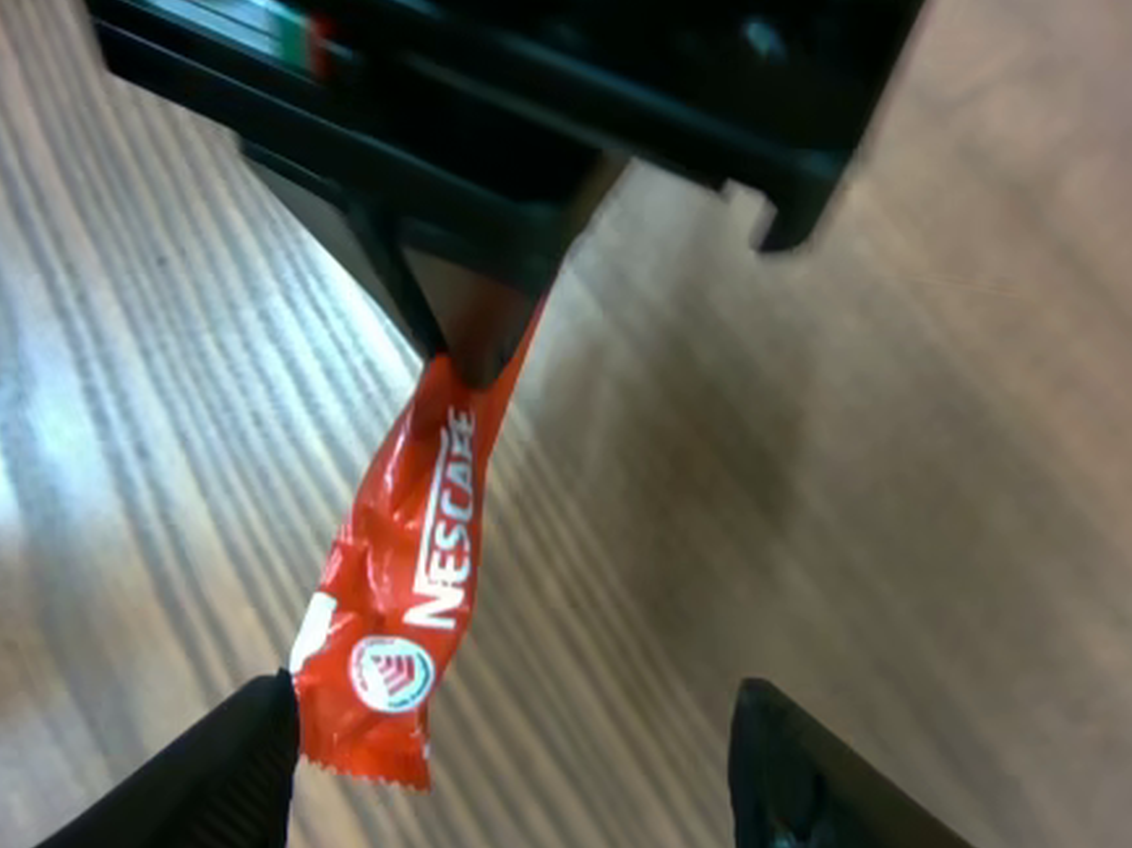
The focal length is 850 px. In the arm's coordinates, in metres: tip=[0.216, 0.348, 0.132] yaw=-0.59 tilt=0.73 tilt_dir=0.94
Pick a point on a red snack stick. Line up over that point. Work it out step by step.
Red snack stick: pixel (382, 661)
Spot straight below the gripper: (493, 692)
Error right in the picture ≈ -0.021 m
Error up in the picture ≈ 0.006 m
Picture right, in the arm's axes = (cos(yaw), sin(yaw)) = (cos(-0.59), sin(-0.59)) = (0.831, -0.556)
Picture up, in the arm's axes = (-sin(yaw), cos(yaw)) = (0.556, 0.831)
Move = error right × picture right + error up × picture up = -0.021 × (0.831, -0.556) + 0.006 × (0.556, 0.831) = (-0.014, 0.017) m
Goal = tip + move = (0.216, 0.348) + (-0.014, 0.017) = (0.202, 0.365) m
Distance to move = √((-0.014)² + 0.017²) = 0.022 m
Lined up already (within 0.02 m)? 0.022 ≥ 0.02, so no
